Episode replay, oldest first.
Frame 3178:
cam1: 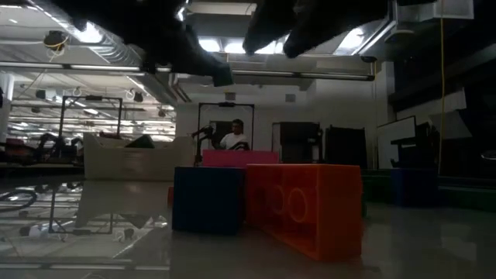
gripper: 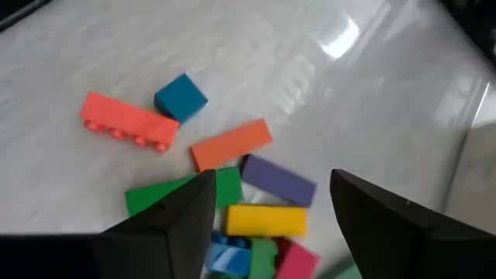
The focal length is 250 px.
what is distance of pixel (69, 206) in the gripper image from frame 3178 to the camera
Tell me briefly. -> Maybe 7.3 inches.
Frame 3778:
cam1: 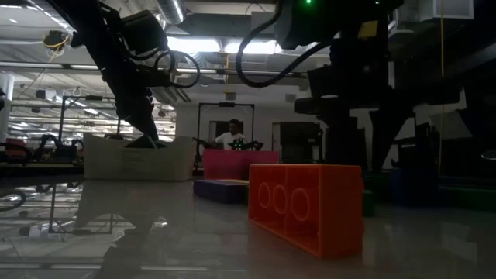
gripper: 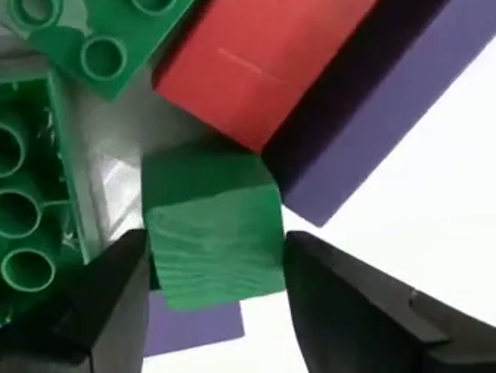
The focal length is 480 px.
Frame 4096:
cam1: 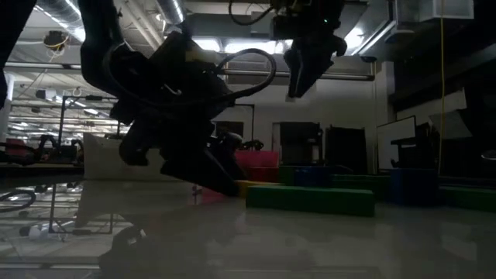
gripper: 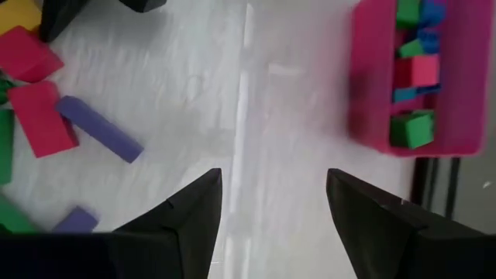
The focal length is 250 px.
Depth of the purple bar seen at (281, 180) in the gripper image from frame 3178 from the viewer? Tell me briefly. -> Estimated at 9.1 inches.
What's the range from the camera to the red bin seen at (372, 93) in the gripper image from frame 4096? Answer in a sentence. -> I'd estimate 10.1 inches.
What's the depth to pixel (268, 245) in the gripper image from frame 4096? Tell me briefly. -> Approximately 11.4 inches.
